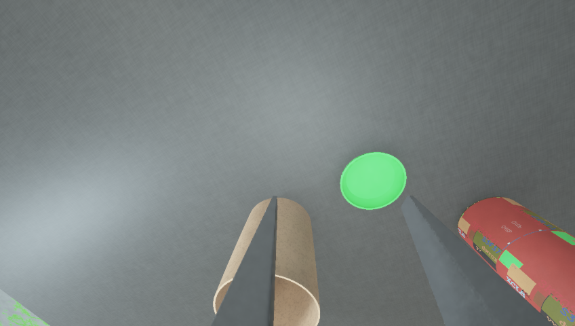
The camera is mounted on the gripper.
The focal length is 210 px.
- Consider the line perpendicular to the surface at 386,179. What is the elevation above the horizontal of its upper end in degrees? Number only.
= 90
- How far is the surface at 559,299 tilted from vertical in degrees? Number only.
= 0
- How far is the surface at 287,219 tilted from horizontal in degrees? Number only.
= 88
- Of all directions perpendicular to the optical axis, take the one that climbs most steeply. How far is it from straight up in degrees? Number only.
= 67
